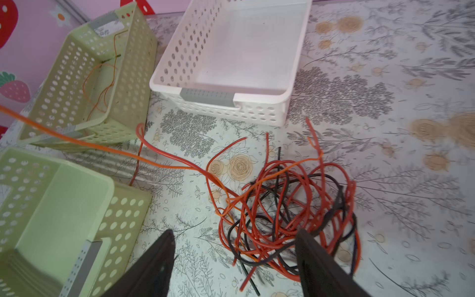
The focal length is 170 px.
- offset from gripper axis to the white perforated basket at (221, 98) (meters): left: 0.014; up: 0.043
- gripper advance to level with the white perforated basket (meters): 0.146
